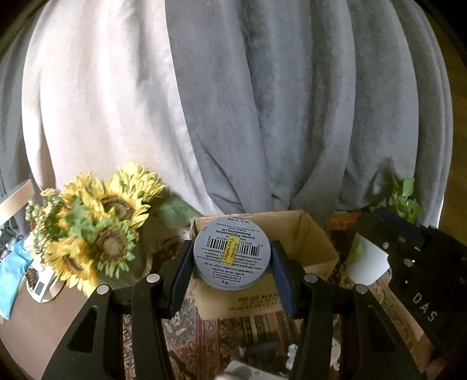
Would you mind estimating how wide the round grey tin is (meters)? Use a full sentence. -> To fit around the round grey tin, the fingers should spread 0.043 m.
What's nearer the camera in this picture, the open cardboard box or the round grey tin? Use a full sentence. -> Depth-wise, of the open cardboard box and the round grey tin, the nearer is the round grey tin.
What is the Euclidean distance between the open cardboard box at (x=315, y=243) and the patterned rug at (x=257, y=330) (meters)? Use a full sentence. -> The straight-line distance between the open cardboard box and the patterned rug is 0.198 m.
